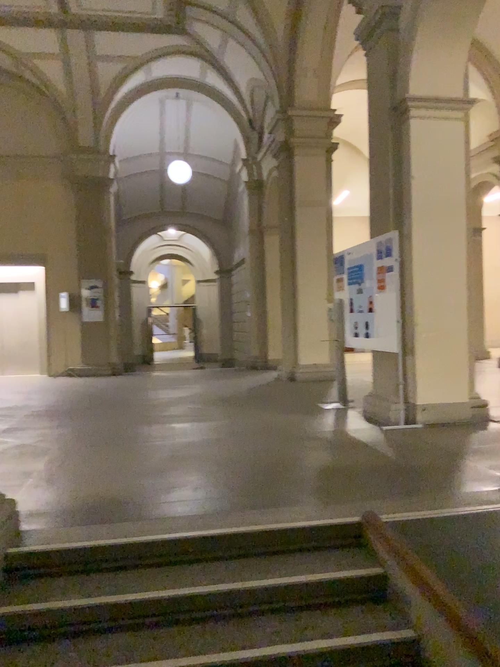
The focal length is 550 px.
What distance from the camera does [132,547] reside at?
9.10 feet

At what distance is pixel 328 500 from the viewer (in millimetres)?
3289

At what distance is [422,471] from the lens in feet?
12.5

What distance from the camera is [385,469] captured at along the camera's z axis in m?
3.91

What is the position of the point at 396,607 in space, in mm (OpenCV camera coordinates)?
(669, 1279, 2521)

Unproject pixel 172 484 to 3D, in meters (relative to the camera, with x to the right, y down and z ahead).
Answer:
(-0.51, 1.04, 3.65)

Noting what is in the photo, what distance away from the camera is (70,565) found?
268cm

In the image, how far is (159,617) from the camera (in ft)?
8.07

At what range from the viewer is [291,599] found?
260 centimetres

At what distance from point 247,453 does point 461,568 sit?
2.20m

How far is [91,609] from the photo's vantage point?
2.44 meters

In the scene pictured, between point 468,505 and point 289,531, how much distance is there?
105 cm

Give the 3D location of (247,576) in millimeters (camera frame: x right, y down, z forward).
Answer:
(-7, 1192, 2643)

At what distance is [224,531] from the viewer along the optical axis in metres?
2.84
